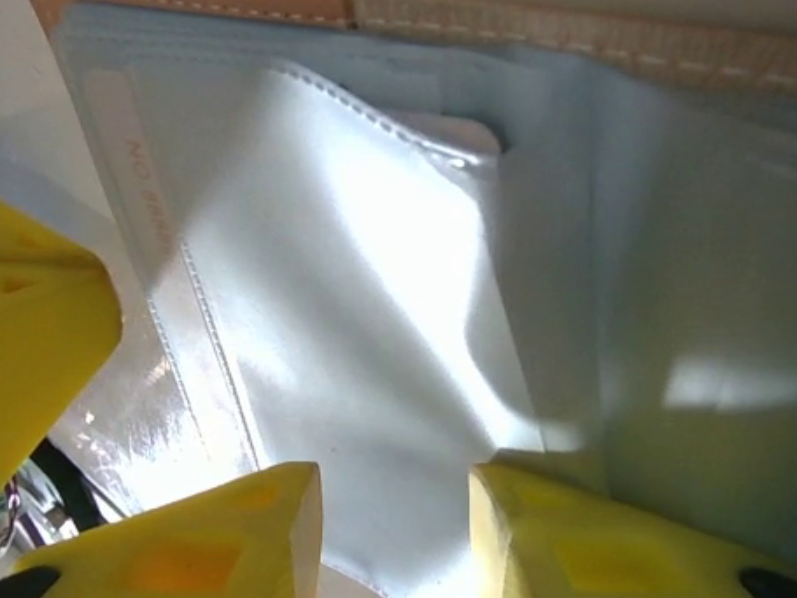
Operator: You're looking through the wrist camera. How would you move to aim straight at the tan-pink leather card holder located at 184,4? Use mm. Leave out the unit. Use signs: + is right and down.
Robot: [-27, -61]
Operator: How far in front of the tool tip does the tan-pink leather card holder located at 184,4 sit along the gripper's pointing direction, ignoring sideways offset? Use mm. Leave out the unit.
Robot: 19
